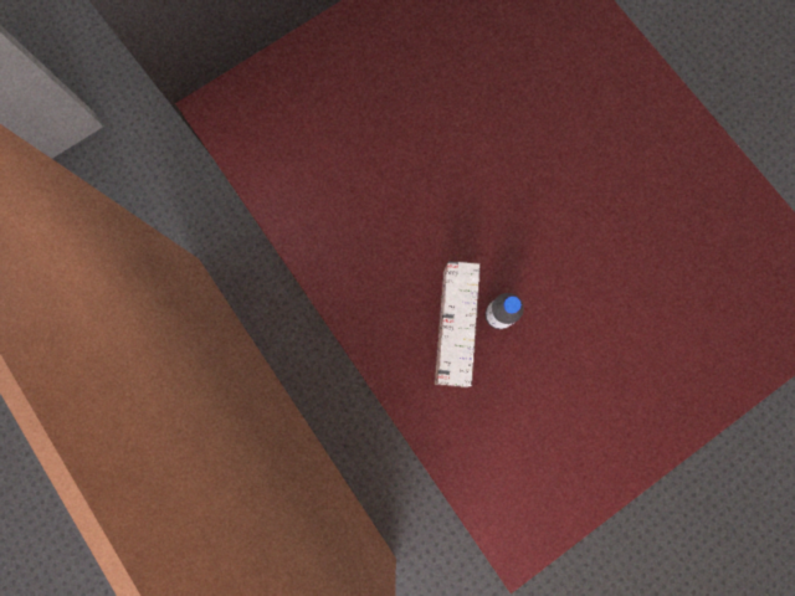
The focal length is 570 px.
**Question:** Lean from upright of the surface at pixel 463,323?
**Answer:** about 90°

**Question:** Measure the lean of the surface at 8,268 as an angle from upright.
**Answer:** about 0°

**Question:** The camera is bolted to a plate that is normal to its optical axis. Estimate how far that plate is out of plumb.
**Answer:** about 80°

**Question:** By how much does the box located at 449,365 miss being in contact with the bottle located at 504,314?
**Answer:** about 3 cm

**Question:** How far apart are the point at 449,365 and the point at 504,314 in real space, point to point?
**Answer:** about 15 cm

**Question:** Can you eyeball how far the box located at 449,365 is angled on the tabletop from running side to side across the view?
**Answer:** about 85°

